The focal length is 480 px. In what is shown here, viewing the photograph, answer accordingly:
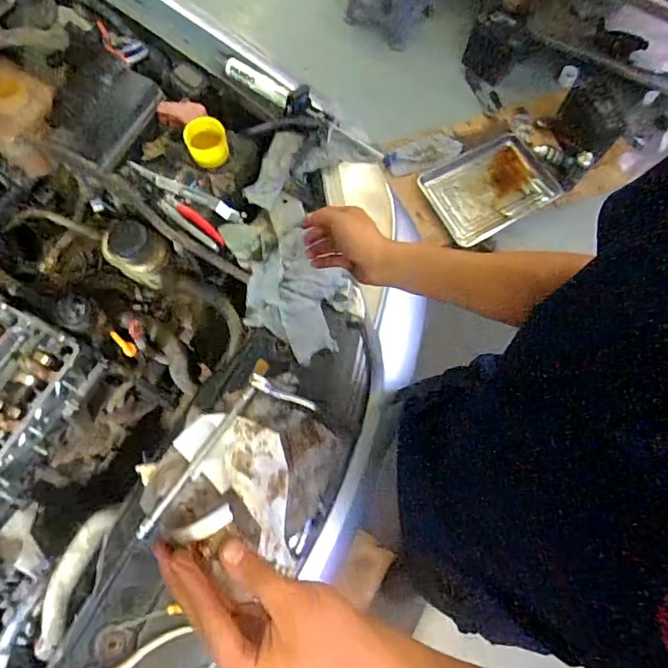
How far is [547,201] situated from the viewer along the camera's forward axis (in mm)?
1725

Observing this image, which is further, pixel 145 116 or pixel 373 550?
pixel 373 550

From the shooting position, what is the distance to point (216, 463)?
0.717 meters

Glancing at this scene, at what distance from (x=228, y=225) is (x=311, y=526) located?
53.2 centimetres

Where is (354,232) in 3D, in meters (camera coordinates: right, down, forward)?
(0.025, -0.127, 0.600)

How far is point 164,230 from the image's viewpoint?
31.94 inches

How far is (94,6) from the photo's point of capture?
887 millimetres

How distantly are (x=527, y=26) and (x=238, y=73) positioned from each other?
1438 mm

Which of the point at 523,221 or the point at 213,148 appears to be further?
the point at 523,221

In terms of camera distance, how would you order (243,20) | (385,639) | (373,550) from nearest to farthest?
1. (385,639)
2. (373,550)
3. (243,20)

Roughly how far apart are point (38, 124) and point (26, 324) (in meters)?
0.352

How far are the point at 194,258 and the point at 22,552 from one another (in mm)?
626

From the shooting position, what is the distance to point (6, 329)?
2.710ft

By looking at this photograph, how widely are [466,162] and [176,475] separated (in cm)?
154.3

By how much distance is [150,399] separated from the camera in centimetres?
108.9

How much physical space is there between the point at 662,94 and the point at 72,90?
75.72 inches

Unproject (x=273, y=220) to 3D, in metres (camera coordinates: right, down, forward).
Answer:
(-0.108, -0.204, 0.861)

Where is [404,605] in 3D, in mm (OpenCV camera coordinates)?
(215, 830, 1465)

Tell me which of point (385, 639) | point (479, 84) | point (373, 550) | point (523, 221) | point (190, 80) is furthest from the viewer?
point (479, 84)

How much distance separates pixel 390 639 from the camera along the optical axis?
0.367 meters

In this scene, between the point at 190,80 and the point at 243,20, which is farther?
the point at 243,20

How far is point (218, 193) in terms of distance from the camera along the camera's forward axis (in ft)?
2.789

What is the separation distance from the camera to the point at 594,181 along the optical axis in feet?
5.818
